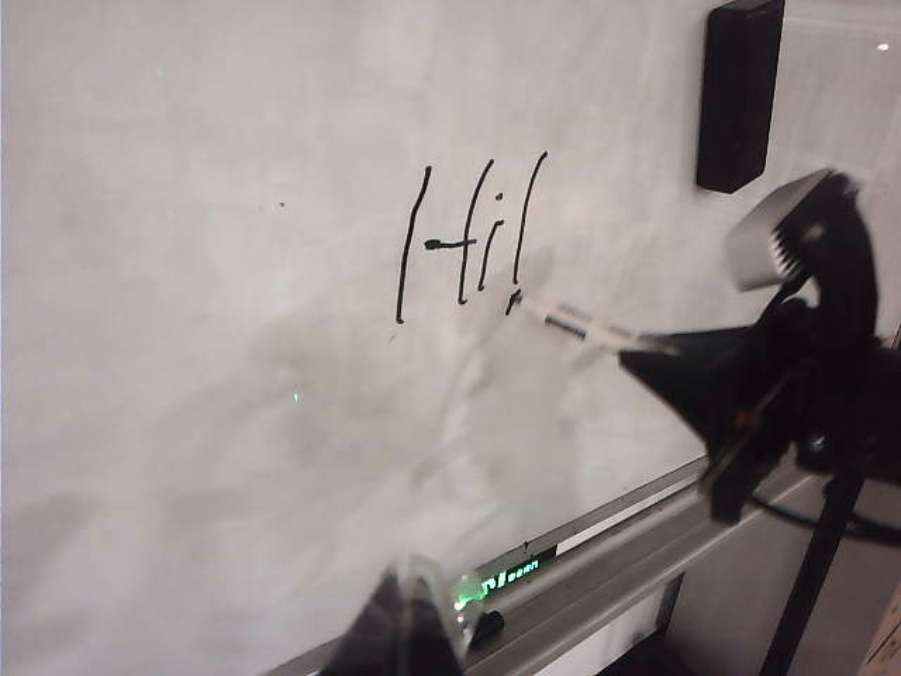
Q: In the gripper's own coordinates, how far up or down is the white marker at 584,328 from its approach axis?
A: down by 95 millimeters
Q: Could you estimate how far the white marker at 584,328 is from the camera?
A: 371 millimeters
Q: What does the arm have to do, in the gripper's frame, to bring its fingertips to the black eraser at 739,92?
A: right by 186 millimeters, up by 18 millimeters, forward by 381 millimeters
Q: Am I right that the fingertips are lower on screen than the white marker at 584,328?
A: yes
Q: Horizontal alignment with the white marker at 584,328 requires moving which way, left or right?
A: right
